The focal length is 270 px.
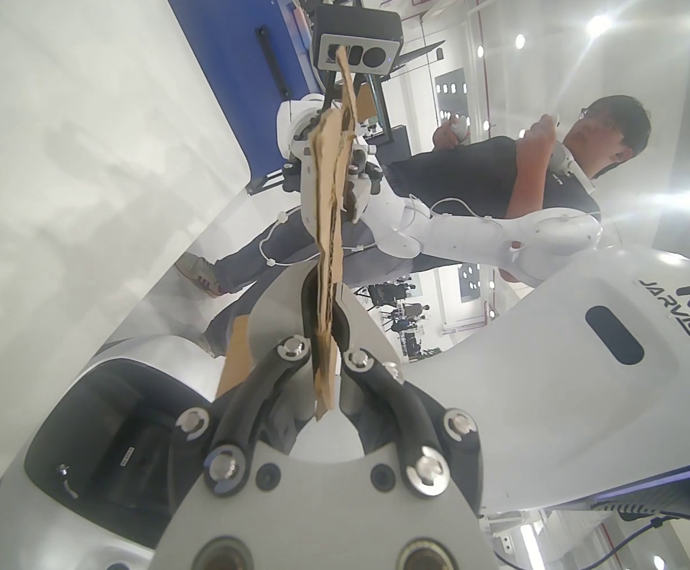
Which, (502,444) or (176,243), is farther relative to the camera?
(176,243)

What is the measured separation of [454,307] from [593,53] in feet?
15.693

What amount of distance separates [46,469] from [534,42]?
7.281 metres

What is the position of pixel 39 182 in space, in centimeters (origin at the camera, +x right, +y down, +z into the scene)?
(-25.9, -8.7, 19.9)

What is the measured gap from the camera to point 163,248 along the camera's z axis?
0.318 m

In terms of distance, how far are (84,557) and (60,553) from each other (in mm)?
37

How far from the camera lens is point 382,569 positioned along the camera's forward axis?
0.151 ft

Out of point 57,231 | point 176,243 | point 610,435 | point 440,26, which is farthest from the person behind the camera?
point 440,26

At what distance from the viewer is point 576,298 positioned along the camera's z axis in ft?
1.040

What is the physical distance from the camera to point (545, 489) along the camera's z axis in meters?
0.275

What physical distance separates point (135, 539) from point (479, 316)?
22.480ft

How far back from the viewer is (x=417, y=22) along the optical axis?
233.07 inches

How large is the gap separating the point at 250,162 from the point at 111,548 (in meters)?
0.791

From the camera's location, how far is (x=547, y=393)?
29.1cm

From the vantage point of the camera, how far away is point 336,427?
0.389 m

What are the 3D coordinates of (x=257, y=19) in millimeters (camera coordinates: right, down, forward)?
(-178, -547, 524)

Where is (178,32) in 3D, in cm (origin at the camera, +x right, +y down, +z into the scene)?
(-30.8, -47.2, 46.0)

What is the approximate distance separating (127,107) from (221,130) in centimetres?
24.6

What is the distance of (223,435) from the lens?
6.2 centimetres

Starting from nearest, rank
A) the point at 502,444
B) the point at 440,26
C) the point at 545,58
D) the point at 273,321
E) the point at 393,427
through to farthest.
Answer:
the point at 393,427, the point at 273,321, the point at 502,444, the point at 545,58, the point at 440,26

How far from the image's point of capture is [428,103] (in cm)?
587.5

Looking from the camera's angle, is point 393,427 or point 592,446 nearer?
point 393,427

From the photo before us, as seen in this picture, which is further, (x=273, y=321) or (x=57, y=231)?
(x=57, y=231)
